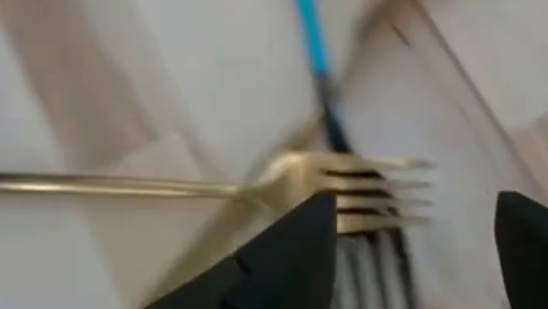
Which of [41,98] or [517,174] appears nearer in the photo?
[517,174]

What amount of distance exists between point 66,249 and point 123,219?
0.063ft

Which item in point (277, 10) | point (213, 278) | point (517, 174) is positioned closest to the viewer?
point (213, 278)

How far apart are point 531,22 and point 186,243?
142 millimetres

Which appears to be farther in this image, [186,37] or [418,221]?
[186,37]

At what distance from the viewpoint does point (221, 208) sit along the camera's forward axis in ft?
0.567

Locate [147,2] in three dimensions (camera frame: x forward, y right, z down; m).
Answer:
(0.193, -0.045, -0.055)

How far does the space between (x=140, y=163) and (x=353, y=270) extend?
78 mm

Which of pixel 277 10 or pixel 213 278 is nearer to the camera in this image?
pixel 213 278

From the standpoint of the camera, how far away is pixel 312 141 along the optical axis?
0.569 ft

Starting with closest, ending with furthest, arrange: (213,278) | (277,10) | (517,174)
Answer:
(213,278), (517,174), (277,10)

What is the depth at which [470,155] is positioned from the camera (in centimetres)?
16.4

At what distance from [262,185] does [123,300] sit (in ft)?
0.179

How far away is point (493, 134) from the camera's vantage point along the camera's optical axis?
16.5 centimetres

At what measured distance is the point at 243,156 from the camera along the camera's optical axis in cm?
17.6

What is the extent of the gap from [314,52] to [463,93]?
0.054 metres

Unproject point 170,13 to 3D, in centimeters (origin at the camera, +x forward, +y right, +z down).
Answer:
(19.1, -3.6, -5.1)

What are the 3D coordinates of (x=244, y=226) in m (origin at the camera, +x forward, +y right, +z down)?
(0.170, -0.008, 0.023)

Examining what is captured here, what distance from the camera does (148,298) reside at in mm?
170

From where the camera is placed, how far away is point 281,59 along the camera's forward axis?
181mm

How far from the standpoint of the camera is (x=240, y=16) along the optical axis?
18.7 centimetres

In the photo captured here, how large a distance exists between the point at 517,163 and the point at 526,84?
0.095ft

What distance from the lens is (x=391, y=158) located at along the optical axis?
168 mm
